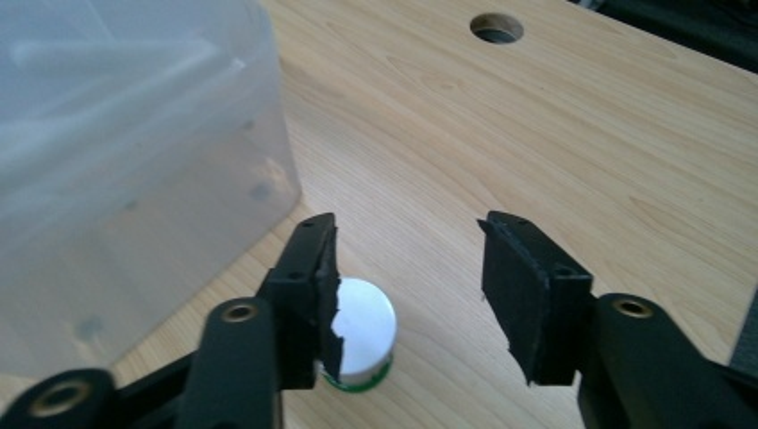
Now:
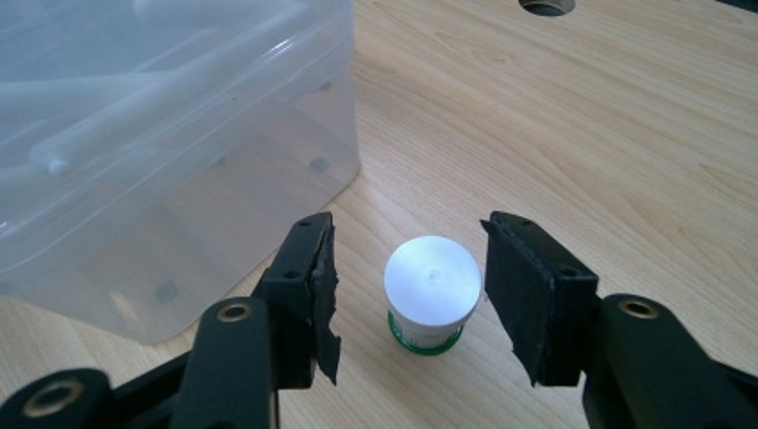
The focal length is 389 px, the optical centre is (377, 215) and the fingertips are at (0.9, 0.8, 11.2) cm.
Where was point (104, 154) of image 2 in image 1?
out of view
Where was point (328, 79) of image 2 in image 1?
[250, 118]
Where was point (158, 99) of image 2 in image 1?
[50, 148]
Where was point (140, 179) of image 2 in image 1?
[36, 228]
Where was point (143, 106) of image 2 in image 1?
[33, 156]
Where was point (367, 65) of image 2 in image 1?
[315, 88]
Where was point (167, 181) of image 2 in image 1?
[69, 227]
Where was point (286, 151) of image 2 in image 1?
[213, 187]
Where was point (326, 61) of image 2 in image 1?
[247, 102]
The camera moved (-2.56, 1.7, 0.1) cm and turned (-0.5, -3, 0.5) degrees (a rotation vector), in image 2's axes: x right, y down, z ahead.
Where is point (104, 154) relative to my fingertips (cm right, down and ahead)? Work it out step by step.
Same point in image 1: out of view, so can't triangulate
Estimated depth ≈ 12.1 cm
Right of the camera = (x - centre x) × depth / focal length = (104 - 377) × 12.1 / 389 = -8.5 cm
Down from the camera = (y - centre y) × depth / focal length = (154 - 215) × 12.1 / 389 = -1.9 cm
From the fingertips = (right, down, depth) - fingertips = (-8.5, -1.9, 12.1) - (0.9, 0.8, 11.2) = (-9.4, -2.7, 0.9) cm
Is that point where the fingertips would close? no
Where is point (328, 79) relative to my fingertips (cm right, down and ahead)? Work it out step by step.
Same point in image 1: (250, 118)
Lens distortion: small
Corrected for the turn = (250, 118) rotated by (0.5, 3, -0.5) degrees = (271, 117)
Disparity in x = 271 - 328 = -57 px
Pixels from centre = 271 - 377 = -106 px
Depth = (focal length × move right - pixels from centre × move ahead) / disparity = (389 × (-2.56) - (-106) × 0.1) / (-57) = (-995.84 - (-10.6)) / (-57) = -985.24 / (-57) = 17.3 cm
Right of the camera = (x - centre x) × depth / focal length = (328 - 377) × 17.3 / 389 = -2.2 cm
Down from the camera = (y - centre y) × depth / focal length = (79 - 215) × 17.3 / 389 = -6.0 cm
From the fingertips = (right, down, depth) - fingertips = (-2.2, -6.0, 17.3) - (0.9, 0.8, 11.2) = (-3.1, -6.8, 6.1) cm
Is that point where the fingertips would close? no
